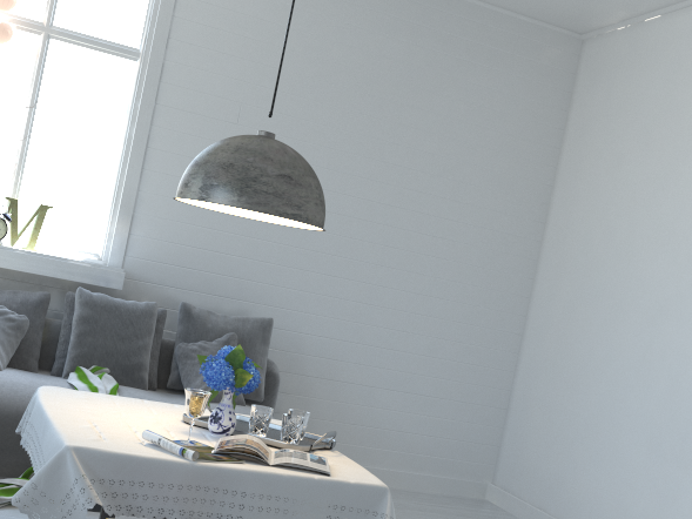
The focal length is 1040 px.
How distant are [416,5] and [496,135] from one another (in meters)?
1.12

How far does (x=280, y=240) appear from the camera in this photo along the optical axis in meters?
7.42

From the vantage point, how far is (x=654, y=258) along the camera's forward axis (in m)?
6.54

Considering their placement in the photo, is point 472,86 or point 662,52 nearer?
point 662,52

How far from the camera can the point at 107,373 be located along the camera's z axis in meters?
6.30

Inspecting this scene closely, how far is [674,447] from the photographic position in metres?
5.93

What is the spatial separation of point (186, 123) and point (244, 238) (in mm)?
869

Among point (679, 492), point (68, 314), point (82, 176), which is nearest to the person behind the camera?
point (679, 492)

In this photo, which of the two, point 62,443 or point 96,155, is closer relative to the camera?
point 62,443

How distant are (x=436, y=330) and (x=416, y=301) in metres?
0.28

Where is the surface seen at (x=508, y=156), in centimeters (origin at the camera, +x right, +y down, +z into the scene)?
(124, -78, 793)

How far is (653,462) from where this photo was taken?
6.09 m

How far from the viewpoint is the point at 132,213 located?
7.10m

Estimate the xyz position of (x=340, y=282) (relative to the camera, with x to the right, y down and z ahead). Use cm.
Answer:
(-4, 17, 756)

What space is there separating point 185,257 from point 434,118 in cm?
209

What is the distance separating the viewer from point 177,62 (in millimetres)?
7171

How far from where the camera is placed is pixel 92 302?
6.49 meters

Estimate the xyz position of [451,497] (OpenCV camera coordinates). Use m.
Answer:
(0.80, 1.80, 7.76)

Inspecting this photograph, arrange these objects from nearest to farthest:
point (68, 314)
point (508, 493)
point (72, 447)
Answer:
1. point (72, 447)
2. point (68, 314)
3. point (508, 493)

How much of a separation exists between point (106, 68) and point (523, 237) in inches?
128

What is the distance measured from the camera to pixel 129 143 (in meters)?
7.11

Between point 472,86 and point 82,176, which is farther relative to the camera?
point 472,86

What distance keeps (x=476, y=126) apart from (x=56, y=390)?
428 cm
